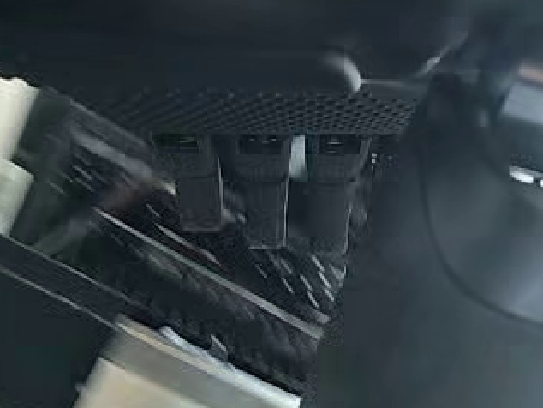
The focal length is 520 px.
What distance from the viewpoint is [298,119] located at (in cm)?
9.4

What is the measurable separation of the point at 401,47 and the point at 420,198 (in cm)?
2.0

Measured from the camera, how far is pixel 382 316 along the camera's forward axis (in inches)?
3.10

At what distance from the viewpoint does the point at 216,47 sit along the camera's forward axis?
6.4cm

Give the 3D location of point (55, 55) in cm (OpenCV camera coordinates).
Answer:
(-2.7, -1.8, 6.9)

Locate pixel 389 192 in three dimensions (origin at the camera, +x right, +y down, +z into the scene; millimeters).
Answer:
(17, -2, 74)

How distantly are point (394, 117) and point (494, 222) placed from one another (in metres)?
0.03

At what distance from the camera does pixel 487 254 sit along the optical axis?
65 mm

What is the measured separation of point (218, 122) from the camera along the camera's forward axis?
99 millimetres

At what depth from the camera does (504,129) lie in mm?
64

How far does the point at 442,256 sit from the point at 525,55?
0.088ft

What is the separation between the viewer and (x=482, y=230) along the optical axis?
65mm

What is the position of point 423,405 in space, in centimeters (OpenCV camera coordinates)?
(2.3, 3.1, 7.6)

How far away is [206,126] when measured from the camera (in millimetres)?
101

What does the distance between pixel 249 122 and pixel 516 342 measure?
0.06 meters

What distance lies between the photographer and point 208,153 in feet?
0.45

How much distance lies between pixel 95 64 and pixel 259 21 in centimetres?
2.3

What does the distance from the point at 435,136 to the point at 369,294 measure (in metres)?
0.03
